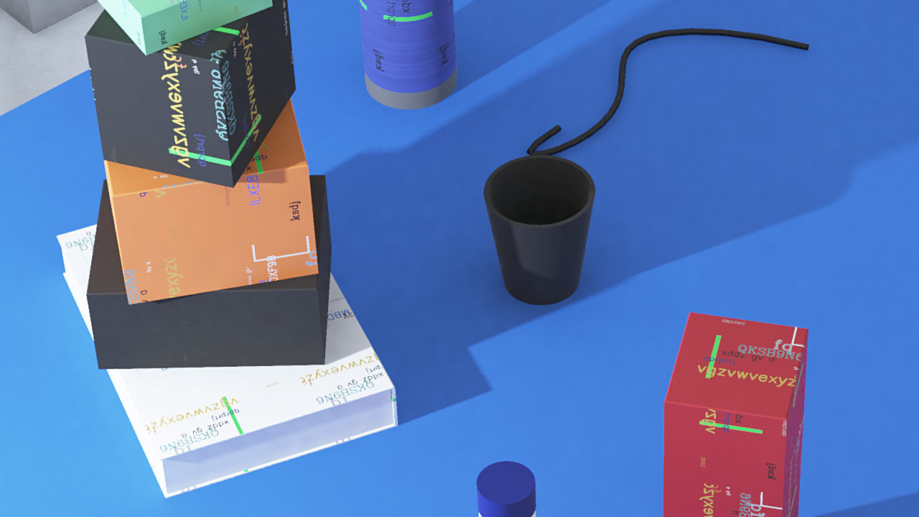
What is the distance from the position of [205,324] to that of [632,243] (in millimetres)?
314

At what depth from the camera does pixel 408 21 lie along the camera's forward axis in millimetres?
2049

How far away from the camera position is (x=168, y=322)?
1.839 meters

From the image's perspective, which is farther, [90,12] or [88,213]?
[90,12]

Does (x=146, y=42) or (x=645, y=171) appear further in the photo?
(x=645, y=171)

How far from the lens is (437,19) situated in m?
2.058

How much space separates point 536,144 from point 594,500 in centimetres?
33.5

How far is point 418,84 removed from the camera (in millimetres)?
2087

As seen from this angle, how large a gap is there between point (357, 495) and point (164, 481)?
11.8 centimetres

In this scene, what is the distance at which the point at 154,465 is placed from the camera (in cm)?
185.0

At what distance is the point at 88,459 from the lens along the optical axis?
6.099ft

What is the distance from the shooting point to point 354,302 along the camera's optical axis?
1.956m

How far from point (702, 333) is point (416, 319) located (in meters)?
0.341

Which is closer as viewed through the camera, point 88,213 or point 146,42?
point 146,42

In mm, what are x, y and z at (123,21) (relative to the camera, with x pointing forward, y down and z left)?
(1710, -136, 192)

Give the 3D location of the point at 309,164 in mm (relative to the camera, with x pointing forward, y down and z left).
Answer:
(2062, -65, 103)

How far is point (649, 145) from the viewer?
206.2 cm
